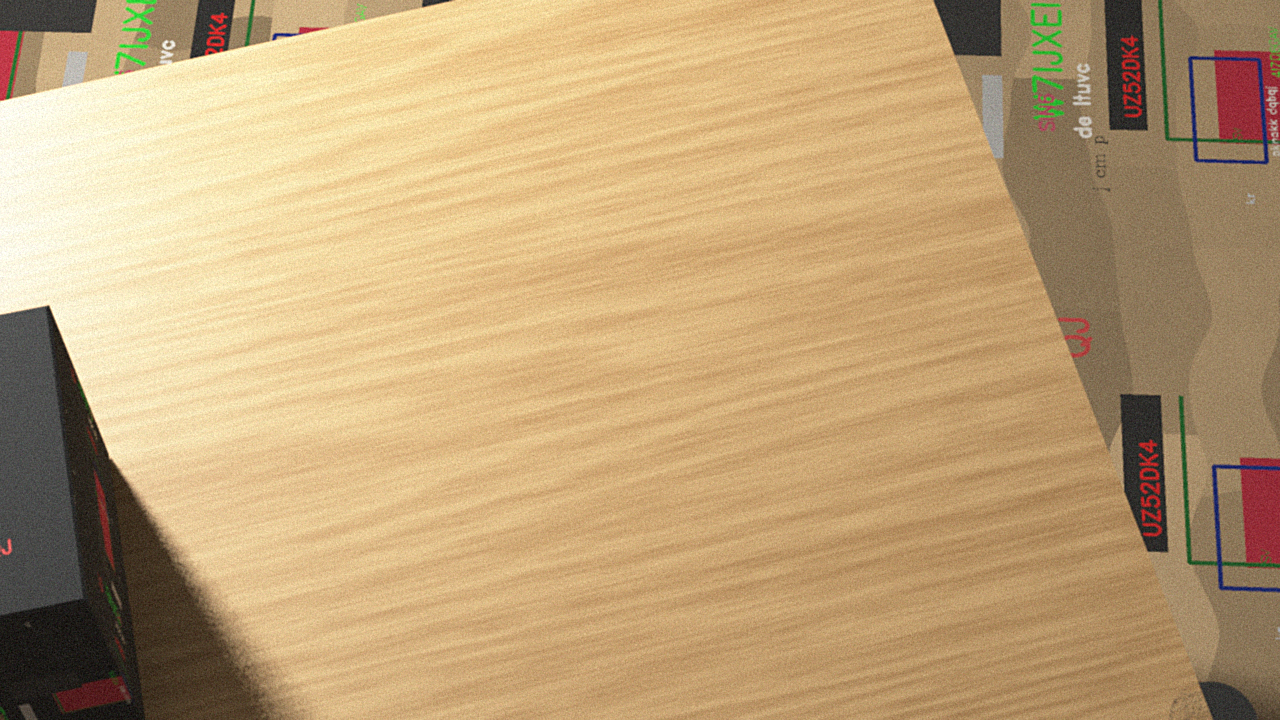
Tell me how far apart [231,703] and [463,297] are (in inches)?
4.88

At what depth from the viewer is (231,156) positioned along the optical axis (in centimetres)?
75.6

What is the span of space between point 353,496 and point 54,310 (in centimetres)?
9.7

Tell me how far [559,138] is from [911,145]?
0.094 m

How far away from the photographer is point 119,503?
2.313 feet

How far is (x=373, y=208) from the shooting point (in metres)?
0.746

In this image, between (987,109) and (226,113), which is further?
(987,109)

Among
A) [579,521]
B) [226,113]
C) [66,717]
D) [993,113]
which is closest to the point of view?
[66,717]

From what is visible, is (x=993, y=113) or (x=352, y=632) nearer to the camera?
(x=352, y=632)

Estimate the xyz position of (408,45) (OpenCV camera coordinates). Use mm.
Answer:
(-63, -86, 773)

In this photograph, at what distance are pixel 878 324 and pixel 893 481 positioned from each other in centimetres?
4.5

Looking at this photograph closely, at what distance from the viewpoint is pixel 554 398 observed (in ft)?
2.351

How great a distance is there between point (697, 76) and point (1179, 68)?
2.059 ft

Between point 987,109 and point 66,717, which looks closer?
point 66,717

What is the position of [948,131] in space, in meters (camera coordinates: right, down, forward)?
(0.082, -0.061, 0.754)

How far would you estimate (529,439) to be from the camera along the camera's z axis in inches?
27.99

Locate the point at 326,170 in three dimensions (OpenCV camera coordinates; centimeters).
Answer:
(-8.3, -5.0, 75.3)

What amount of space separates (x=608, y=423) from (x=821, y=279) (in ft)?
0.226

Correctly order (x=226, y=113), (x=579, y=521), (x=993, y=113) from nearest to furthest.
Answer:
(x=579, y=521) < (x=226, y=113) < (x=993, y=113)

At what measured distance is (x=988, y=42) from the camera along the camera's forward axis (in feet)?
4.435

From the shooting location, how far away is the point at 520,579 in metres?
0.692

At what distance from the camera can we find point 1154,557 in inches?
47.84

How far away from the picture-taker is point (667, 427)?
0.712m
